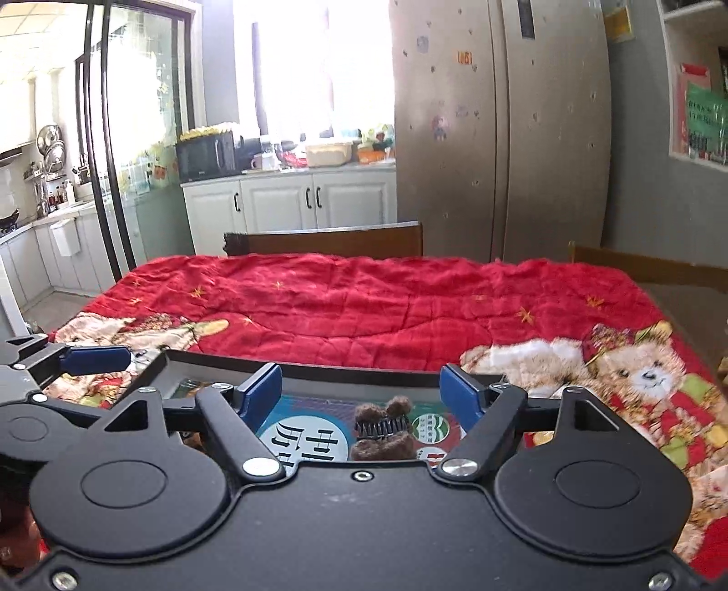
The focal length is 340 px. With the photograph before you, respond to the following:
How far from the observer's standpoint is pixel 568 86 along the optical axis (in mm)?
967

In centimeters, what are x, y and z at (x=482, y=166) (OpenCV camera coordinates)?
(46.3, -46.4, 119.3)

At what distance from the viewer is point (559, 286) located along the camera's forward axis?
0.444 m

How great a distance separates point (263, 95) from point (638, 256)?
7.582ft

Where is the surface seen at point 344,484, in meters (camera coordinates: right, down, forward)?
(-0.003, 0.035, 0.053)

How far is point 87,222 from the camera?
191.8 centimetres

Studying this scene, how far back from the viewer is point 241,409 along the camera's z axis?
0.093 metres

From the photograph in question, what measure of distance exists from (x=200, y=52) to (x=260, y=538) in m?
2.712

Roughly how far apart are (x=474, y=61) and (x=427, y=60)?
0.599 feet

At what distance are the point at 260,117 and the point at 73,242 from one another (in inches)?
72.99

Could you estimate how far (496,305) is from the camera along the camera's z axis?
0.409 metres

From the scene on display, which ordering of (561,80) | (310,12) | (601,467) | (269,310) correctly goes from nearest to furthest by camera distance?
(601,467) → (269,310) → (561,80) → (310,12)

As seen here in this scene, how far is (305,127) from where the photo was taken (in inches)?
80.86

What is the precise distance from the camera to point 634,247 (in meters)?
1.004

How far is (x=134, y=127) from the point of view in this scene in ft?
5.098

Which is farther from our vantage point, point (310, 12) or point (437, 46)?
point (310, 12)

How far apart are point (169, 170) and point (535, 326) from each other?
2299 mm

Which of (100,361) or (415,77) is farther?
(415,77)

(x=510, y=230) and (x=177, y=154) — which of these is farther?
(x=177, y=154)

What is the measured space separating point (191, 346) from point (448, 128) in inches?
45.85

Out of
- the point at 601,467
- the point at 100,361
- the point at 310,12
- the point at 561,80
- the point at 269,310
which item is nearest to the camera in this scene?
the point at 601,467

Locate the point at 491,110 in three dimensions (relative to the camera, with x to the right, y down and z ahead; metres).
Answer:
(0.487, -0.664, 1.093)

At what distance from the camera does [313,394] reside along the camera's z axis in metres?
0.279
